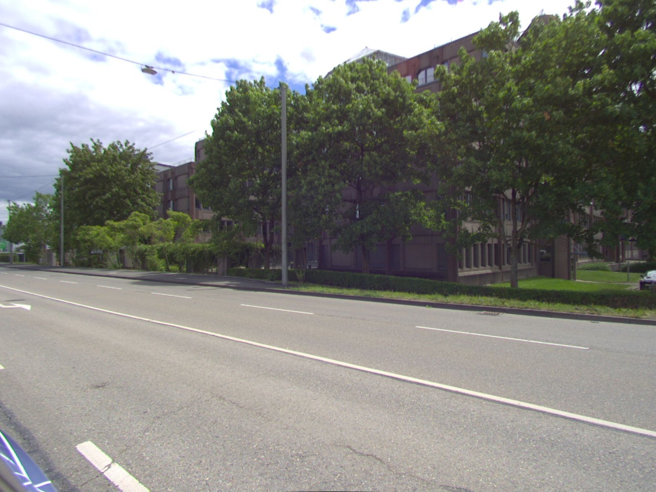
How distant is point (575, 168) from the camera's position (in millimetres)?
14796

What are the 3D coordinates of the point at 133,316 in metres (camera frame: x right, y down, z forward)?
(-4.81, 1.70, 10.22)

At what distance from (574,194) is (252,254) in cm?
2176

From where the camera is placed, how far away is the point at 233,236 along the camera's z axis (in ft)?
85.6

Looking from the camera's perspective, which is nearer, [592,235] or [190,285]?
[592,235]

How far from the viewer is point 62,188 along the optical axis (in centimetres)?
4546

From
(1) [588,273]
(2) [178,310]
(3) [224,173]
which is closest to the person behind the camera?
(2) [178,310]

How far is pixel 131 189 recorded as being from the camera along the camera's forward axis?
47492 mm

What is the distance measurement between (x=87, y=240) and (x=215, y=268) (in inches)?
750

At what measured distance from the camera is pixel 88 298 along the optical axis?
14.8 metres

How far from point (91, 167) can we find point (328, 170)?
36317 millimetres

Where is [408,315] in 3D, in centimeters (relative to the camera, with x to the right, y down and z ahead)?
(199, 167, 1010)

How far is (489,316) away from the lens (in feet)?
32.8

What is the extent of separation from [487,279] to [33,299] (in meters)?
26.9

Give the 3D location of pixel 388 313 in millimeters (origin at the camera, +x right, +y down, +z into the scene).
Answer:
(1609, 1707, 10711)

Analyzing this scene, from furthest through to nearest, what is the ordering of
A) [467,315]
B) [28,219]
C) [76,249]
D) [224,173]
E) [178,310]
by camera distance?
[28,219] → [76,249] → [224,173] → [178,310] → [467,315]

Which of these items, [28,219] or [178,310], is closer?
[178,310]

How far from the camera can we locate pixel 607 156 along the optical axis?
14544 millimetres

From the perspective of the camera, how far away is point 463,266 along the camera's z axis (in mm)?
27852

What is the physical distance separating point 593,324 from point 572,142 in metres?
7.96

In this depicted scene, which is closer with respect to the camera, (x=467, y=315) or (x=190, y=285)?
(x=467, y=315)

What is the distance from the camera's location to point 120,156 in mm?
49293

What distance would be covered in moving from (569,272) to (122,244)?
4052cm
